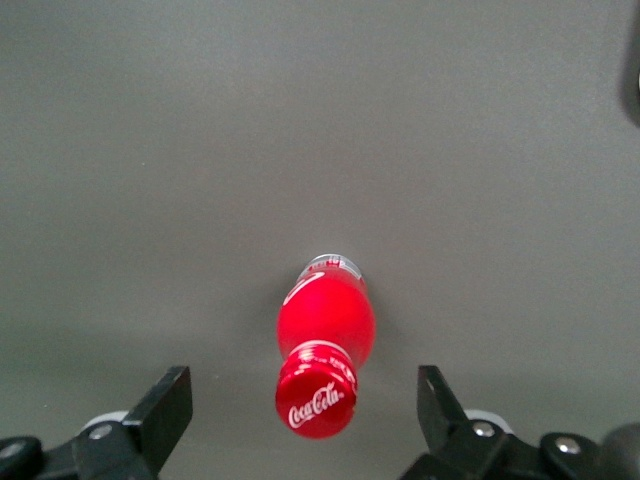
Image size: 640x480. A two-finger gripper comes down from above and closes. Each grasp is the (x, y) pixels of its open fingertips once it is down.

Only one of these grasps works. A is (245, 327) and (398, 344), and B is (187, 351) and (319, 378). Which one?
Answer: A

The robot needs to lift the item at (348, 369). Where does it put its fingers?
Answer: [[258, 360], [379, 368]]

